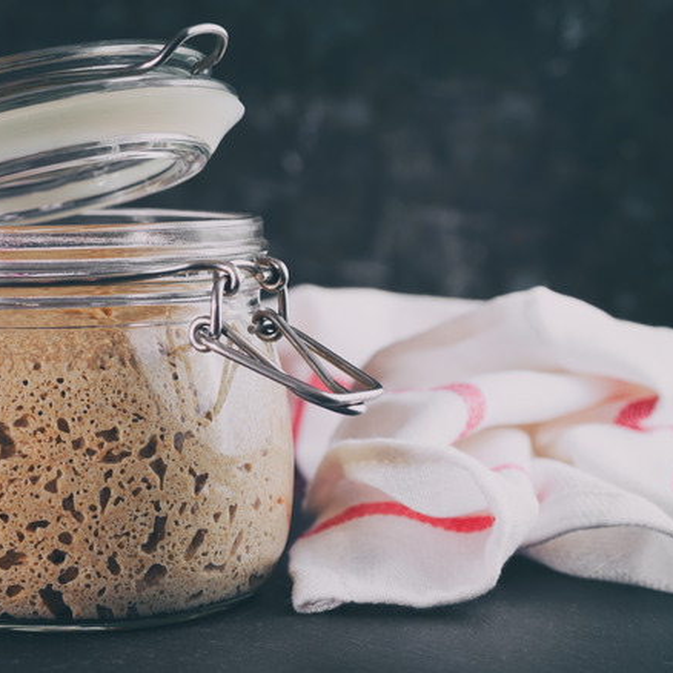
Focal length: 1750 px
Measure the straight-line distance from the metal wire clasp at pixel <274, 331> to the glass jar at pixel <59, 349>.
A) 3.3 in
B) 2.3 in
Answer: B)
